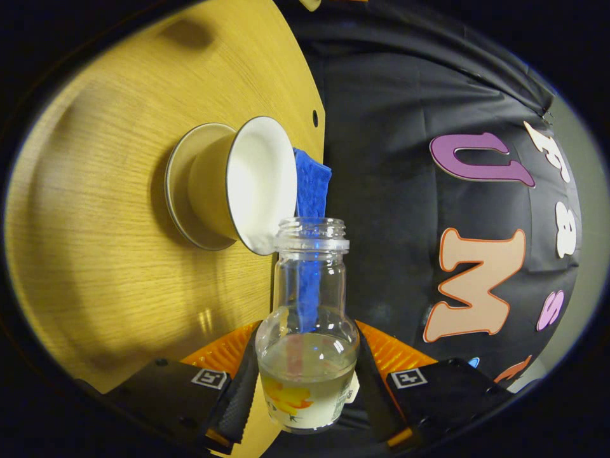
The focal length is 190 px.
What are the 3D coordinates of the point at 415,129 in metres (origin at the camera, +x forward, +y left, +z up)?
(0.471, -0.368, 0.397)

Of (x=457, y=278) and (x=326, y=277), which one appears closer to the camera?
(x=326, y=277)

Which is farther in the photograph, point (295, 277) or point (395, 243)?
point (395, 243)

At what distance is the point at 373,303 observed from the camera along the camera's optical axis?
1.544ft

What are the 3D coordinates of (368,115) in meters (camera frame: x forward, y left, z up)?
(0.527, -0.216, 0.463)

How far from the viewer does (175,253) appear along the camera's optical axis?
0.113m

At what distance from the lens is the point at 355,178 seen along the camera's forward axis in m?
0.564

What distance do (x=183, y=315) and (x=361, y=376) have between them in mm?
135

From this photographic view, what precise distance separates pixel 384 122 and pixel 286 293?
2.237 feet

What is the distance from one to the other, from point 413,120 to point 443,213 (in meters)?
0.379

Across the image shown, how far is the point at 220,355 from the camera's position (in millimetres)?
77

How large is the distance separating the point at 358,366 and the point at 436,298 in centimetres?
47.4

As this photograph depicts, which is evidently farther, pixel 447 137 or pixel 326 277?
pixel 447 137

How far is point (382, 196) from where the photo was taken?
0.518m

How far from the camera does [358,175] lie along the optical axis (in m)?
0.562

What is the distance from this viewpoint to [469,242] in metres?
0.381

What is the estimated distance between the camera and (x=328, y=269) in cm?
9.9
